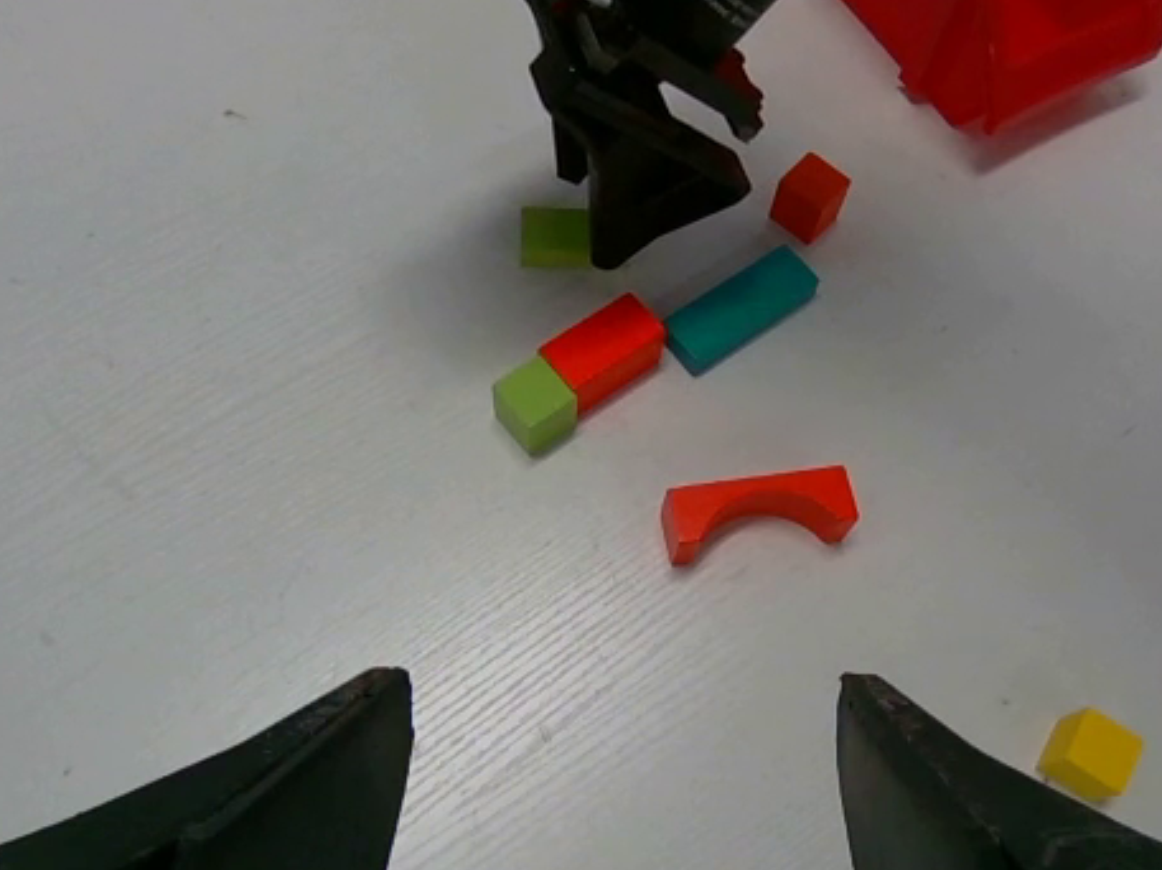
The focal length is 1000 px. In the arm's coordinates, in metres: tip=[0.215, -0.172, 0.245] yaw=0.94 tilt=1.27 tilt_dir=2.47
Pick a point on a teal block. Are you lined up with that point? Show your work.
Teal block: at (779, 286)
Going straight down, the gripper lands at: (552, 867)
Offset right in the image ≈ 0.090 m
Offset up in the image ≈ 0.254 m
Image right, in the arm's axes = (cos(yaw), sin(yaw)) = (cos(0.94), sin(0.94)) = (0.590, 0.808)
Image up, in the arm's axes = (-sin(yaw), cos(yaw)) = (-0.808, 0.590)
Move = offset right * image right + offset up * image up = 0.090 * (0.590, 0.808) + 0.254 * (-0.808, 0.590) = (-0.152, 0.223) m
Target = tip + move = (0.215, -0.172) + (-0.152, 0.223) = (0.063, 0.051) m
Length of the move = sqrt((-0.152)^2 + 0.223^2) = 0.270 m
Lined up (within 0.02 m)? 0.270 >= 0.02, so no
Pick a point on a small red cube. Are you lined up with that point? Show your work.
Small red cube: at (812, 189)
Going straight down, the gripper lands at: (552, 867)
Offset right in the image ≈ 0.104 m
Offset up in the image ≈ 0.299 m
Image right, in the arm's axes = (cos(yaw), sin(yaw)) = (cos(0.94), sin(0.94)) = (0.590, 0.808)
Image up, in the arm's axes = (-sin(yaw), cos(yaw)) = (-0.808, 0.590)
Move = offset right * image right + offset up * image up = 0.104 * (0.590, 0.808) + 0.299 * (-0.808, 0.590) = (-0.180, 0.260) m
Target = tip + move = (0.215, -0.172) + (-0.180, 0.260) = (0.035, 0.088) m
Length of the move = sqrt((-0.180)^2 + 0.260^2) = 0.316 m
Lined up (within 0.02 m)? 0.316 >= 0.02, so no
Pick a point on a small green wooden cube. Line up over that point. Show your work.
Small green wooden cube: at (535, 405)
Going straight down, the gripper lands at: (552, 867)
Offset right in the image ≈ -0.016 m
Offset up in the image ≈ 0.176 m
Image right, in the arm's axes = (cos(yaw), sin(yaw)) = (cos(0.94), sin(0.94)) = (0.590, 0.808)
Image up, in the arm's axes = (-sin(yaw), cos(yaw)) = (-0.808, 0.590)
Move = offset right * image right + offset up * image up = -0.016 * (0.590, 0.808) + 0.176 * (-0.808, 0.590) = (-0.152, 0.091) m
Target = tip + move = (0.215, -0.172) + (-0.152, 0.091) = (0.063, -0.081) m
Length of the move = sqrt((-0.152)^2 + 0.091^2) = 0.177 m
Lined up already (within 0.02 m)? 0.177 >= 0.02, so no
